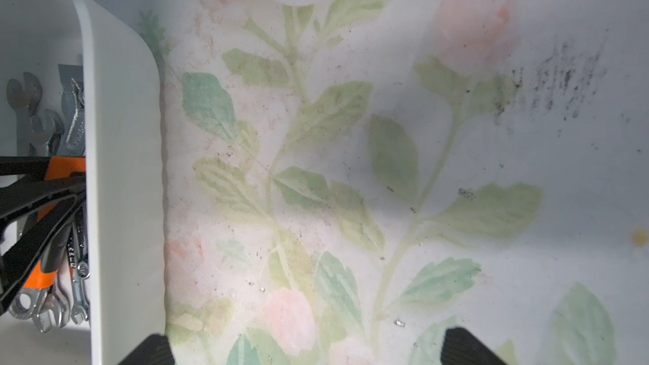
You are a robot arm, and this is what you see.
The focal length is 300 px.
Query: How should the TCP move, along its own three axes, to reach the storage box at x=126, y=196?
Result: left: 0.092 metres, up: 0.004 metres, forward: 0.074 metres
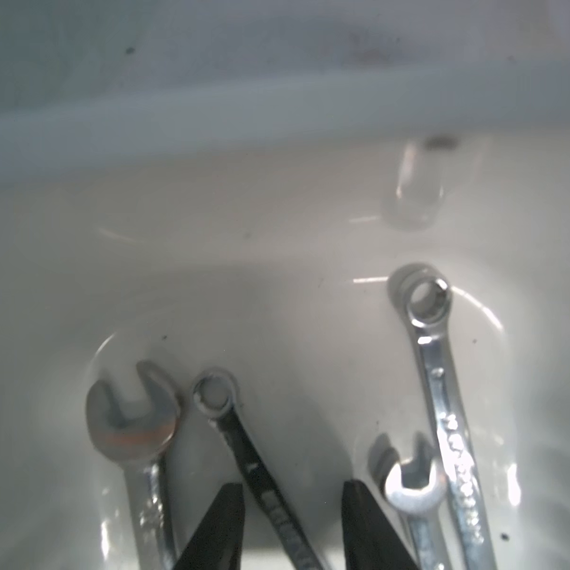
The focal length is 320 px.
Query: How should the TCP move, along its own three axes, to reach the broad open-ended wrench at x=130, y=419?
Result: left: 0.046 metres, up: 0.020 metres, forward: 0.005 metres
